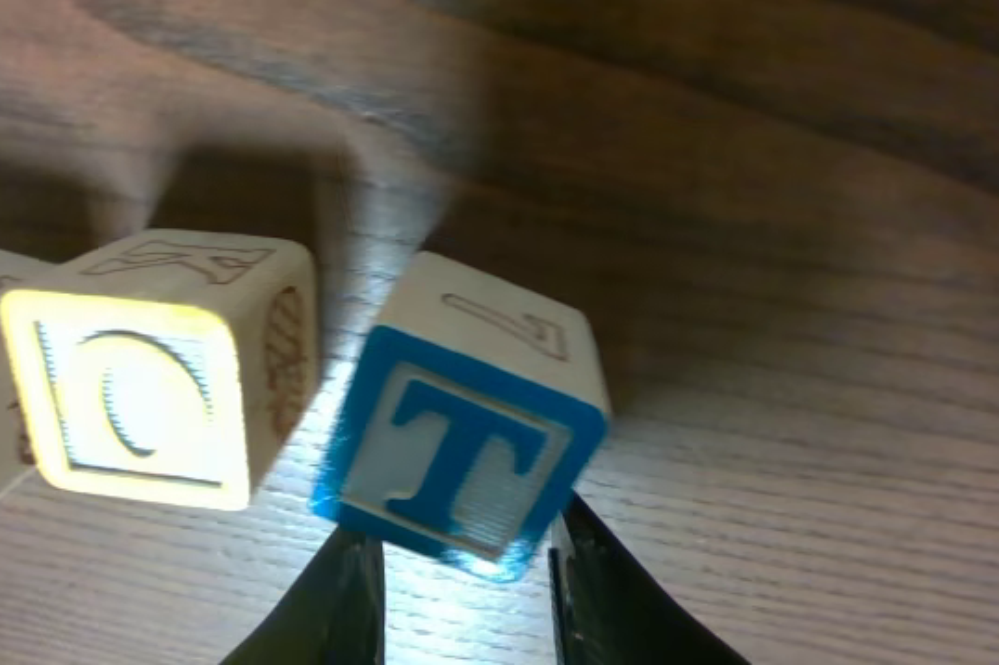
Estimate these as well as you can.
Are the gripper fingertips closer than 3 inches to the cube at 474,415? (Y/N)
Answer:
Y
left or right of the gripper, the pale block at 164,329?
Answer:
Left
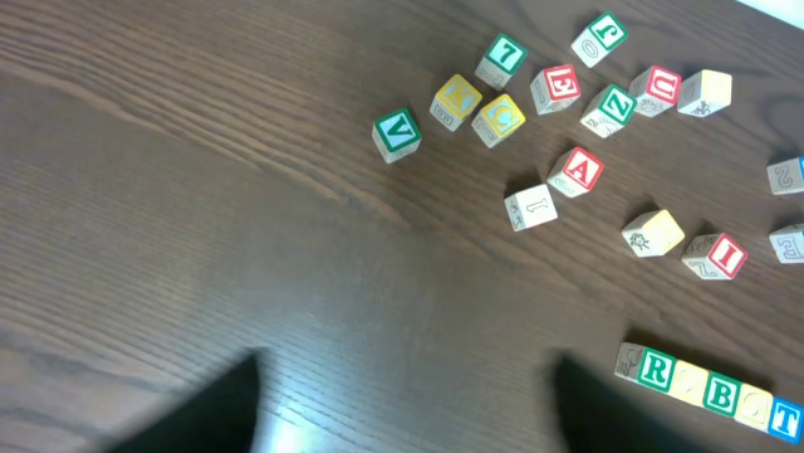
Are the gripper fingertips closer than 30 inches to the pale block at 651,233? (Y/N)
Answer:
Y
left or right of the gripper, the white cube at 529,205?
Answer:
Right
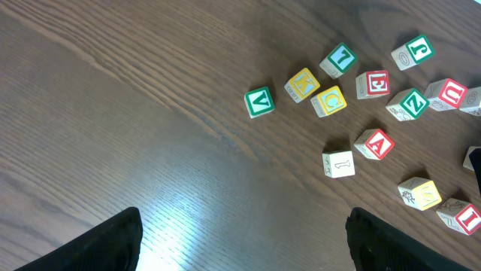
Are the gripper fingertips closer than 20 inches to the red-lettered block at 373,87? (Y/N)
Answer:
Y
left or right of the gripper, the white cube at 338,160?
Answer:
Right
